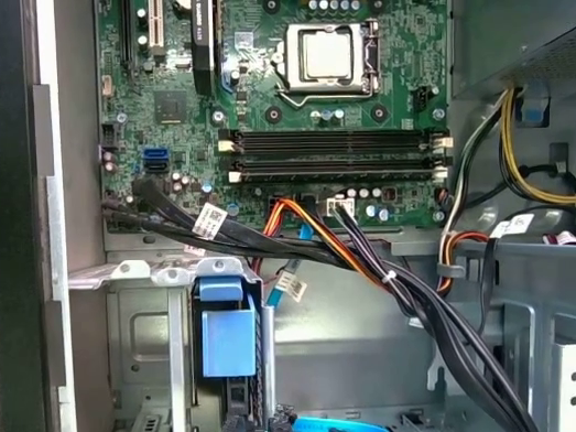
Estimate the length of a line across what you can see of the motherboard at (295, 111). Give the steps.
Real size ≈ 24.3 cm
Edges: (100, 111), (446, 111)
Size in the image = 446 - 100 = 346 px
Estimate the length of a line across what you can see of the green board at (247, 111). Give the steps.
Real size ≈ 24.2 cm
Edges: (100, 111), (444, 111)
Size in the image = 444 - 100 = 344 px
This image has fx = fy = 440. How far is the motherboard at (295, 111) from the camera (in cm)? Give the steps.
Depth = focal length * real size / size in the image = 440 * 24.3 / 346 = 30.9 cm
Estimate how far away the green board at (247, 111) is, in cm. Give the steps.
Depth = focal length * real size / size in the image = 440 * 24.2 / 344 = 31.0 cm
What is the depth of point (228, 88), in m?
0.296
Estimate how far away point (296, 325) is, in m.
0.333
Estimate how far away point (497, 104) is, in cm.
30.0
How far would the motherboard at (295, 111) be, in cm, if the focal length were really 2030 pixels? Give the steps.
Depth = focal length * real size / size in the image = 2030 * 24.3 / 346 = 142.6 cm
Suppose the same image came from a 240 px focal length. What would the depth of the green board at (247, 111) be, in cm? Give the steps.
Depth = focal length * real size / size in the image = 240 * 24.2 / 344 = 16.9 cm
